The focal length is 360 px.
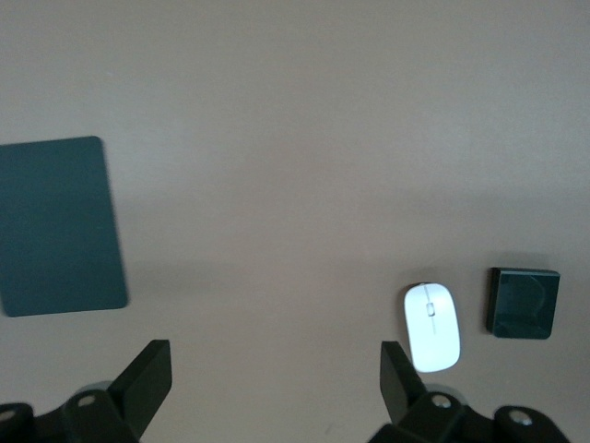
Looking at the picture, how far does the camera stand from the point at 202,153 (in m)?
0.409

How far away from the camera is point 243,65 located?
395 millimetres

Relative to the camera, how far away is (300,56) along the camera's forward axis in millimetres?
393

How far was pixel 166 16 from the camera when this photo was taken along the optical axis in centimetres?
38.9

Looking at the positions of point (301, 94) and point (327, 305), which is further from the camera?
point (327, 305)

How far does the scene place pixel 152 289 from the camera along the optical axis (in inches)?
17.06

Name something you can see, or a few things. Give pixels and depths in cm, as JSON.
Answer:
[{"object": "mouse", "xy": [431, 327], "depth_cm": 41.6}, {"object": "phone", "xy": [523, 302], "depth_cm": 41.4}]

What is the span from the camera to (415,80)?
15.51 inches

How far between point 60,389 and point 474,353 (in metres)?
0.527

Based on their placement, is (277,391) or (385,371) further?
(277,391)

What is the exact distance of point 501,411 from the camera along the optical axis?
0.100 meters

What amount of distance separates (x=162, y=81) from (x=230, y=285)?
24.6 cm

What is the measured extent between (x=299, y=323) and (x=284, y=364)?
57mm

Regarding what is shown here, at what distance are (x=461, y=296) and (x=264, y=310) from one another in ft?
0.785

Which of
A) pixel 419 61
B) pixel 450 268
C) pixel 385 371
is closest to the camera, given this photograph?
pixel 385 371

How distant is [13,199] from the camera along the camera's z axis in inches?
16.50

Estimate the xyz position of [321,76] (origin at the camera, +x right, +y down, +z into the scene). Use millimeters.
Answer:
(26, -166, 395)

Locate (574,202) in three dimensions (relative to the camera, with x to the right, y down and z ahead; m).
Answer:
(0.321, -0.027, 0.410)
